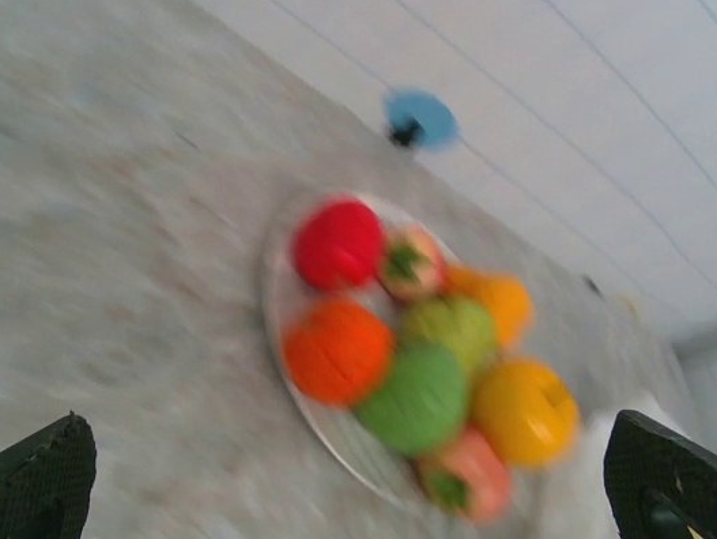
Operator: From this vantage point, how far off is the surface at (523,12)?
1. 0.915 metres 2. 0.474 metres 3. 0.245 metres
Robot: 2.
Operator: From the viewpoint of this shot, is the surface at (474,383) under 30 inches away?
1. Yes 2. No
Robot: 1.
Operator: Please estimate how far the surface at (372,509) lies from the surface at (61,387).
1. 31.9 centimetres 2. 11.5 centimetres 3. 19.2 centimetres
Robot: 3.
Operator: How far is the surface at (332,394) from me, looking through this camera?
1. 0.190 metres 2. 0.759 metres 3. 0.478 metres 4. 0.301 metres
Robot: 4.
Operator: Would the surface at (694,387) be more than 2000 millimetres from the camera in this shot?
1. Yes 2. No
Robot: 2.
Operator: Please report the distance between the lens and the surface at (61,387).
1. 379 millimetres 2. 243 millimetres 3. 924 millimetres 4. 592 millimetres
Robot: 2.
